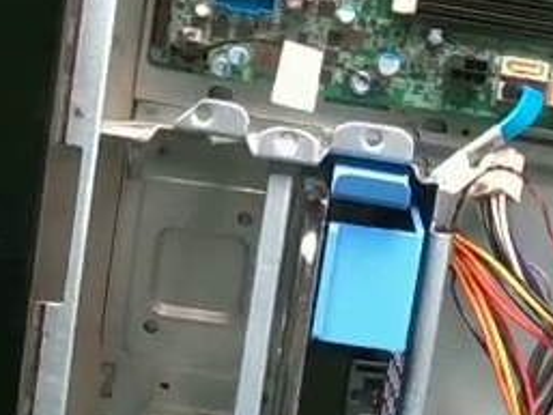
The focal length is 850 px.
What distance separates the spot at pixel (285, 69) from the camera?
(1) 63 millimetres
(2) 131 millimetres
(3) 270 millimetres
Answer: (3) 270 millimetres
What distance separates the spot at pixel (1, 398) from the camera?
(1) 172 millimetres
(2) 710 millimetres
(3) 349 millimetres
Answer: (1) 172 millimetres
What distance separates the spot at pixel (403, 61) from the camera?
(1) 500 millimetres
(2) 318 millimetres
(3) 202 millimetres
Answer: (2) 318 millimetres
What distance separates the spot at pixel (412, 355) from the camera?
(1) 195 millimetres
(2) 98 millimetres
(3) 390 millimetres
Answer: (1) 195 millimetres
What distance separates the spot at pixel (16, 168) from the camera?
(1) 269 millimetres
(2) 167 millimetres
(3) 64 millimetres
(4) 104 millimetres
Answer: (2) 167 millimetres
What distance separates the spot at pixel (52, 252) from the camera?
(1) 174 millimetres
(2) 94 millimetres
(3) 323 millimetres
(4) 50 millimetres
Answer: (1) 174 millimetres
